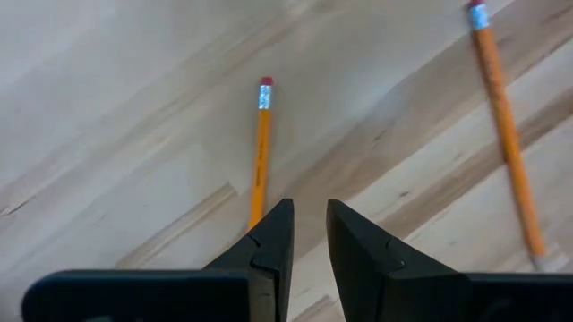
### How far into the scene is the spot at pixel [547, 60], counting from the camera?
19.4 centimeters

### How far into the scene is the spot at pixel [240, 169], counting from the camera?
19.0 centimeters

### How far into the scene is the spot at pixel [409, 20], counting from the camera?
18.9 centimeters

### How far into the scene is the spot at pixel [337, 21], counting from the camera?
18.6 centimeters

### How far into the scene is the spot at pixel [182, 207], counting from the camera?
18.6 centimeters

